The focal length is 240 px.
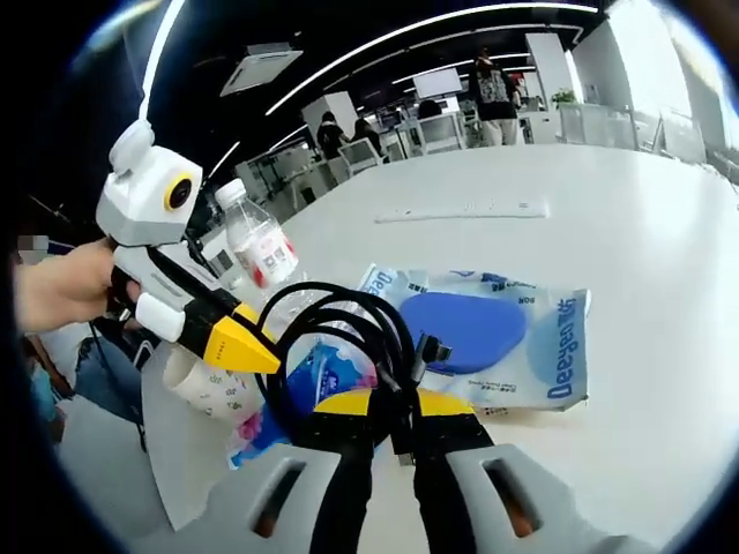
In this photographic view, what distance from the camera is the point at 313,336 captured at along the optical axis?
9.49 inches

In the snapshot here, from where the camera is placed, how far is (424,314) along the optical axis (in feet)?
0.665

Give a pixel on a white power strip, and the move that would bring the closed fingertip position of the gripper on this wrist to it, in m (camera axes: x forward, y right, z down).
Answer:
(462, 212), offset (0.225, 0.102, -0.163)

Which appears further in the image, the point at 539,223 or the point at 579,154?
the point at 579,154

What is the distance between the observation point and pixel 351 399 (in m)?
0.090

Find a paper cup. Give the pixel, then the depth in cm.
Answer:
[208, 387], 14.6 cm

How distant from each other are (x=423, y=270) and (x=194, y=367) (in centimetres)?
23.0

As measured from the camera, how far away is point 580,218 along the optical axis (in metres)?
0.245

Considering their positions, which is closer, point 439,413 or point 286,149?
point 439,413

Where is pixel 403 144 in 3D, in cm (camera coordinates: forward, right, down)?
(325.1, 21.9, -208.5)

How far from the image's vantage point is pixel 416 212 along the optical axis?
406mm

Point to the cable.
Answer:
(346,317)

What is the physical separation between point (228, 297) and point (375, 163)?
115.44 inches

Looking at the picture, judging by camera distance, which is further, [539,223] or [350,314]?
[539,223]

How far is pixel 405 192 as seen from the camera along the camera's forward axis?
532 mm

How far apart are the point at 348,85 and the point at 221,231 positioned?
15.464ft

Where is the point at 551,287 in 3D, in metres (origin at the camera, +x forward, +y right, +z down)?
(0.186, 0.147, 0.005)

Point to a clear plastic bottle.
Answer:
(256, 248)

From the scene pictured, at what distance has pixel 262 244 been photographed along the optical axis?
0.692 ft

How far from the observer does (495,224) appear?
0.980 ft

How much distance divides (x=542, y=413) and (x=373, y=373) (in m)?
0.118
